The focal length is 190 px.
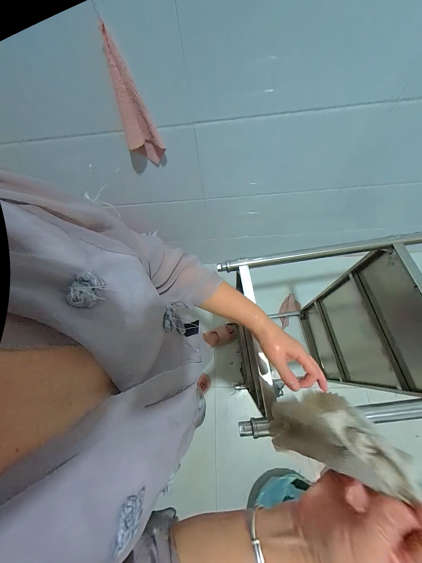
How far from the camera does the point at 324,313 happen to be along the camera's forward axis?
1130mm

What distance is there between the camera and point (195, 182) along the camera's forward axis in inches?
31.32

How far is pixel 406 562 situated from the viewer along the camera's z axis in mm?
138

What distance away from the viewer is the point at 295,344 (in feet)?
0.97

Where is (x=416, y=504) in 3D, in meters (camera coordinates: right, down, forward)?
(0.136, 0.148, 0.129)

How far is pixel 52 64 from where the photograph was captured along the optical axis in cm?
51.8

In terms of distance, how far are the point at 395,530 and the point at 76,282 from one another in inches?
11.47

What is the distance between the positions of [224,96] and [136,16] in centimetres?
21.1

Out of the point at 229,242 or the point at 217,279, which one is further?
the point at 229,242

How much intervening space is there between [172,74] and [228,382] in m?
1.24

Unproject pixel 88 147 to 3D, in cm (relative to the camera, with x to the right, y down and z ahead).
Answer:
(-43.9, -47.9, 69.7)

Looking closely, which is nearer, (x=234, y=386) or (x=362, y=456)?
(x=362, y=456)

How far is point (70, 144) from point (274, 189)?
0.96 m

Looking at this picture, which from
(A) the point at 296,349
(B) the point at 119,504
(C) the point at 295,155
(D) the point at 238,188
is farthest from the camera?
(D) the point at 238,188

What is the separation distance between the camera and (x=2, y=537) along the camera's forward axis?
100mm

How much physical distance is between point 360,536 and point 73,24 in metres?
0.89

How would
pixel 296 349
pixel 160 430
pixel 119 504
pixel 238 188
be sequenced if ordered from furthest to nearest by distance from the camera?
pixel 238 188
pixel 296 349
pixel 160 430
pixel 119 504

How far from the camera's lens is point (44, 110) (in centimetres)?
62.3

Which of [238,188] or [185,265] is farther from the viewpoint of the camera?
[238,188]

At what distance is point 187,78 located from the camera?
386mm

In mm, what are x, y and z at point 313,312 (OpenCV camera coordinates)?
(618, 189, 1171)

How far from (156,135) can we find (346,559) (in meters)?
0.83

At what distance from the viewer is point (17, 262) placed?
13.7 centimetres
